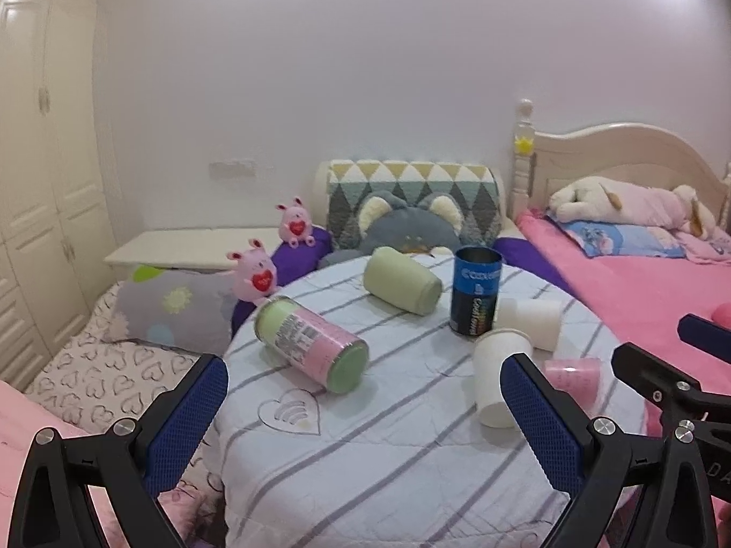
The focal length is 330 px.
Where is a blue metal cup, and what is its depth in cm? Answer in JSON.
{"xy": [477, 272], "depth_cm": 38.9}
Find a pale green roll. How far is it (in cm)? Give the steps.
Position in the image: (394, 277)
Endpoints: (367, 263), (438, 300)
Size in the image = sqrt((438 - 367)**2 + (300 - 263)**2) = 80 px
Actual size ~ 11.9 cm
Distance = focal length * actual size / size in the image = 330 * 11.9 / 80 = 49.1 cm
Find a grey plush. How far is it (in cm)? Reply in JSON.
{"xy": [409, 229], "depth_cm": 109.5}
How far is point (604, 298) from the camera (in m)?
0.735
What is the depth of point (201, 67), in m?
1.219
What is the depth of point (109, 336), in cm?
100.1
